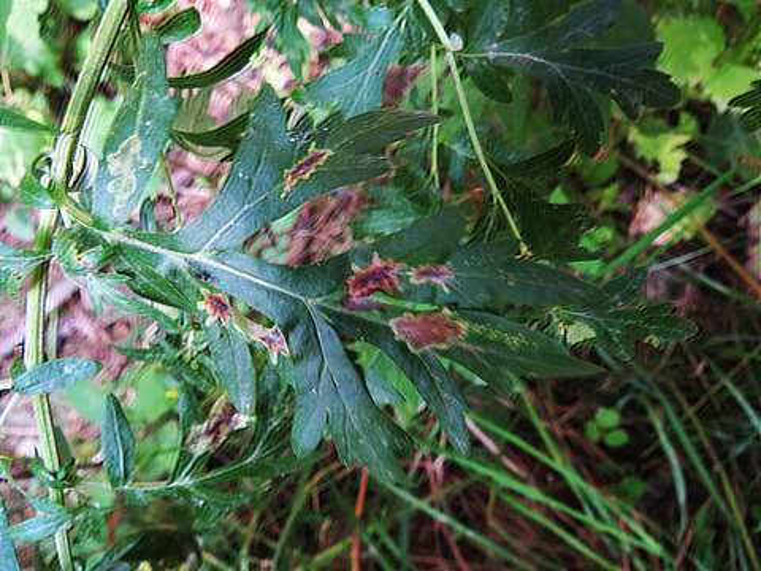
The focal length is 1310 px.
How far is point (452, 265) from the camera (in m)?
0.256
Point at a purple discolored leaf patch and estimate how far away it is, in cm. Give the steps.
Pixel: (427, 330)
Endpoints: (392, 329), (463, 332)
Size in pixels = √((463 − 392)² + (332 − 329)²) = 71 px
Actual size ≈ 1.4 cm
Distance = focal length × actual size / size in pixels = 1310 × 1.4 / 71 = 25.8 cm
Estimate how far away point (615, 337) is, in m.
0.274
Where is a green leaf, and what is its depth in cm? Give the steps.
Pixel: (290, 176)
Endpoints: (176, 237), (430, 116)
Size in pixels = √((430 − 176)² + (237 − 116)²) = 281 px
Actual size ≈ 5.7 cm
Distance = focal length × actual size / size in pixels = 1310 × 5.7 / 281 = 26.6 cm
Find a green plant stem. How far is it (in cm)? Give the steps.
Pixel: (435, 127)
Endpoints: (433, 45), (438, 191)
Size in pixels = √((438 − 433)² + (191 − 45)²) = 146 px
Actual size ≈ 3.6 cm
Distance = focal length × actual size / size in pixels = 1310 × 3.6 / 146 = 32.3 cm
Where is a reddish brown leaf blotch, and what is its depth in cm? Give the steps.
Pixel: (374, 278)
Endpoints: (347, 289), (400, 267)
Size in pixels = √((400 − 347)² + (289 − 267)²) = 57 px
Actual size ≈ 1.1 cm
Distance = focal length × actual size / size in pixels = 1310 × 1.1 / 57 = 25.3 cm
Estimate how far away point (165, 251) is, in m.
0.267
